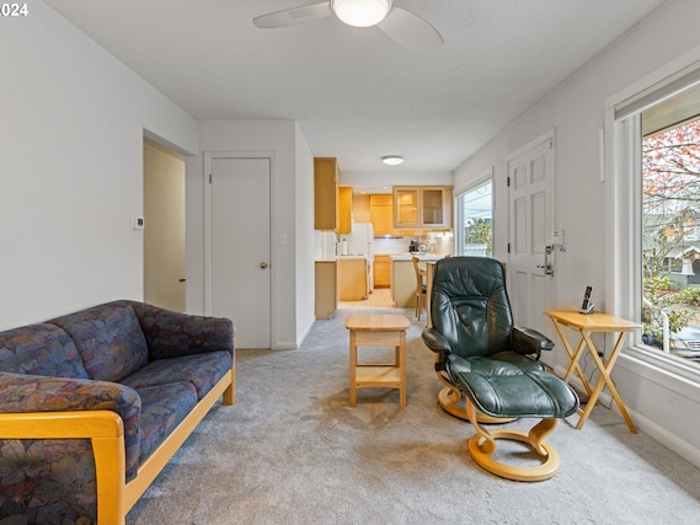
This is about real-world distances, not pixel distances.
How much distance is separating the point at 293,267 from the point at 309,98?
166 centimetres

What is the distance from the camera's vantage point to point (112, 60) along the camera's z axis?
249 cm

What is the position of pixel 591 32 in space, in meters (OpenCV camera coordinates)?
(1.46, -1.39, 2.08)

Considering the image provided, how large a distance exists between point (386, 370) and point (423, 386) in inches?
14.2

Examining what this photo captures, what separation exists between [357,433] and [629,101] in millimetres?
2588

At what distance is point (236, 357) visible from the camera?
3.60 meters

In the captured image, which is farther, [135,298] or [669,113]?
[135,298]

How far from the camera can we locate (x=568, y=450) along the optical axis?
72.7 inches

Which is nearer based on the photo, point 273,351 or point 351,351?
point 351,351

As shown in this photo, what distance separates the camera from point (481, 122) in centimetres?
370

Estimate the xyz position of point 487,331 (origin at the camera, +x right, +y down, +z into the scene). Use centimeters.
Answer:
(98, 49, 248)

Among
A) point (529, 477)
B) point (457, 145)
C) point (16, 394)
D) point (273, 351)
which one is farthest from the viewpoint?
point (457, 145)

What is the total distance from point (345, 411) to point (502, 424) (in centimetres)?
100

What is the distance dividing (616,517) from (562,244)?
196cm

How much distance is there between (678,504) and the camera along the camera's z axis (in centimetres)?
144

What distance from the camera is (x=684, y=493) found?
4.92ft

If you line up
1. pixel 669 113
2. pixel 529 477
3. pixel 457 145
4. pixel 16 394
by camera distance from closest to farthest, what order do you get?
pixel 16 394, pixel 529 477, pixel 669 113, pixel 457 145

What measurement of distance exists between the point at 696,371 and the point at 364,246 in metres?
6.28

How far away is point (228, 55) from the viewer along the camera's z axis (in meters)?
2.46

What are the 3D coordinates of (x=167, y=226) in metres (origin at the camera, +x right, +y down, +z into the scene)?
(-2.16, -0.42, 4.32)

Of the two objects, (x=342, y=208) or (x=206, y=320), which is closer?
(x=206, y=320)

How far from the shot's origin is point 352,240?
7.81 metres

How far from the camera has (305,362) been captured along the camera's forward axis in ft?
11.2
